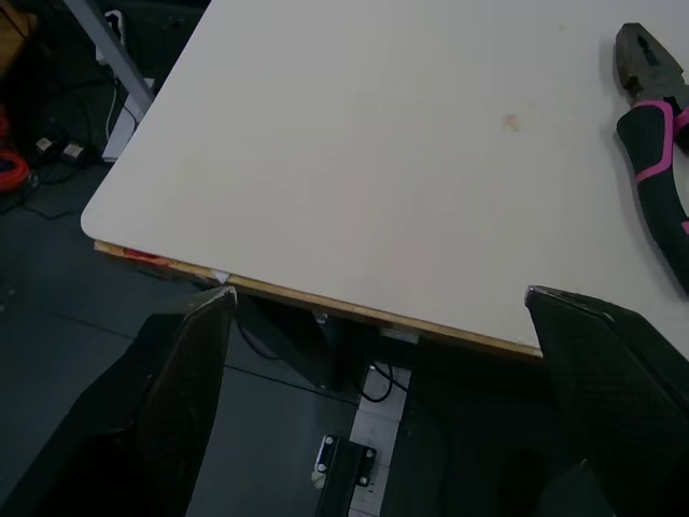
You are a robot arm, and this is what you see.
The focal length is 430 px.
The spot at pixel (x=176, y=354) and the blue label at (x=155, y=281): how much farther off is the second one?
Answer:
This photo doesn't show any blue label.
At which pixel can you see the pliers, and how far away, in cm?
Answer:
(x=657, y=140), 19.4 centimeters
I'd like to know the distance between the spot at pixel (x=268, y=153) and the spot at pixel (x=182, y=303).
Answer:
16.5 centimeters
